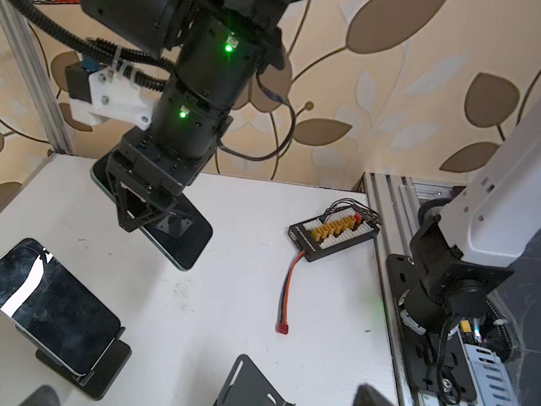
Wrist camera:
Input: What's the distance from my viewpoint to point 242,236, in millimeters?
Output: 540 millimeters.
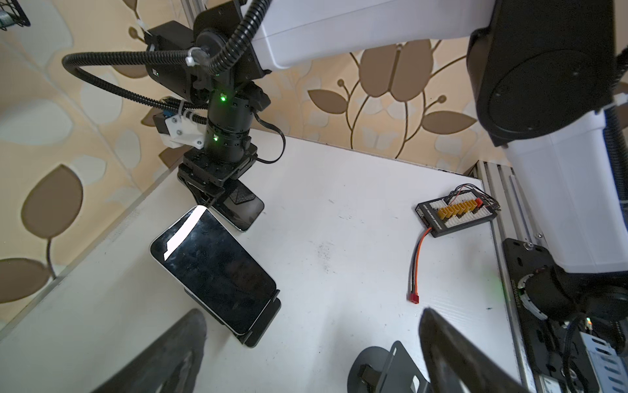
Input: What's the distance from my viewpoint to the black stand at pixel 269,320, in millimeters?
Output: 321 millimeters.
